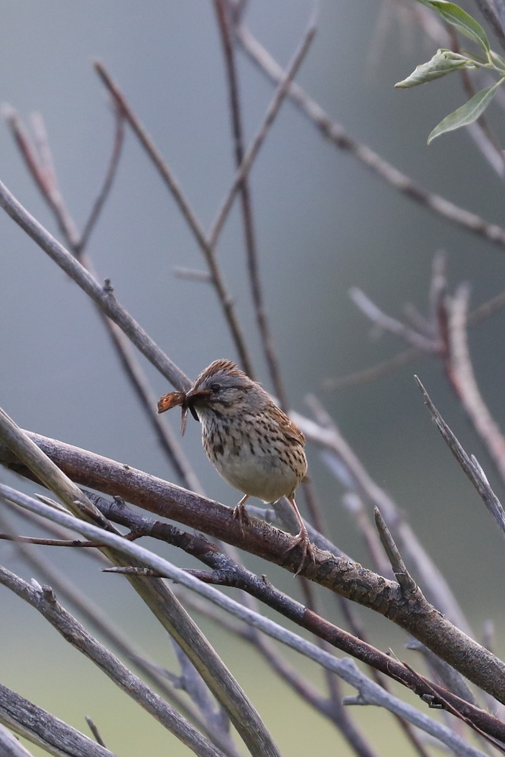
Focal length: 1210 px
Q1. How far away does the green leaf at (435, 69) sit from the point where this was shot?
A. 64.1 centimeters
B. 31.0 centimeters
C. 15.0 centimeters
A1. A

